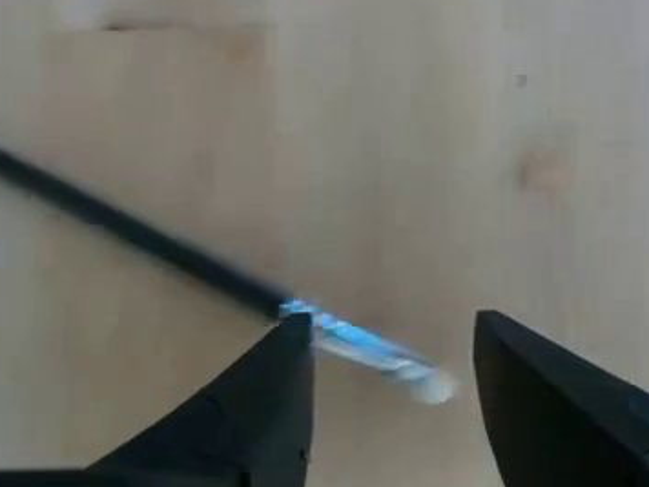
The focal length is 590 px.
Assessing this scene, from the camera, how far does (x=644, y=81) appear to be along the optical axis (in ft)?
0.398

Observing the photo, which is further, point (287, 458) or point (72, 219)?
point (72, 219)

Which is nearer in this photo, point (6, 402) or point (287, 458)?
point (287, 458)

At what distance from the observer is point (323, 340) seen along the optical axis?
0.393ft

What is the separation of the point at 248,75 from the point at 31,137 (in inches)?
1.76

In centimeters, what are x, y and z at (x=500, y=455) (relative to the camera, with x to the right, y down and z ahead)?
(2.8, 3.3, 9.2)

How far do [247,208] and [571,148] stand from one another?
0.223 ft

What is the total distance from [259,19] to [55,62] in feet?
0.136

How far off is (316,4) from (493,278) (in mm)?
66

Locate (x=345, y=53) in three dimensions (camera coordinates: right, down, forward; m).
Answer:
(0.004, -0.039, 0.120)

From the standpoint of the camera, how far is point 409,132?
0.120 metres

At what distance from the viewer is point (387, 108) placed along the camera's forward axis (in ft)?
0.395

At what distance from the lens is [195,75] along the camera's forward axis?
120 mm

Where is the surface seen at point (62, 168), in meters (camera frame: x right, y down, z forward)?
(-0.052, -0.015, 0.120)

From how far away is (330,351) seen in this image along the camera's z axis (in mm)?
120

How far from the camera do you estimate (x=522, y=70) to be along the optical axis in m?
0.121

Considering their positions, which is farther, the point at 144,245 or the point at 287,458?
the point at 144,245

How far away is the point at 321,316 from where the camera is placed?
120 mm

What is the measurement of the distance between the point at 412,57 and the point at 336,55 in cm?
1.6

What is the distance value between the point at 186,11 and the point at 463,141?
2.44 inches

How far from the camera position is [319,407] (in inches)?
4.71
